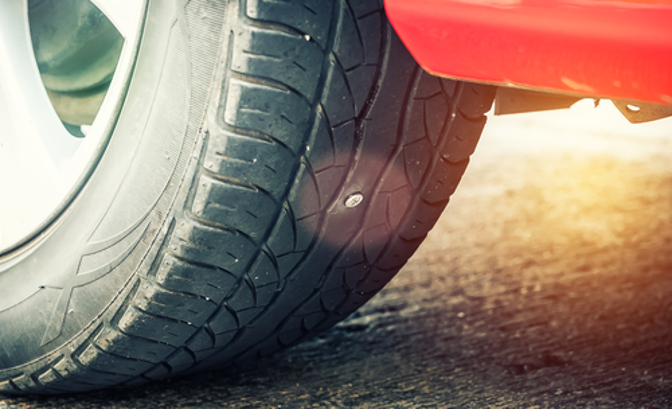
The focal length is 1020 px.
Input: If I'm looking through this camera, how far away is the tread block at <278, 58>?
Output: Around 17.8 inches
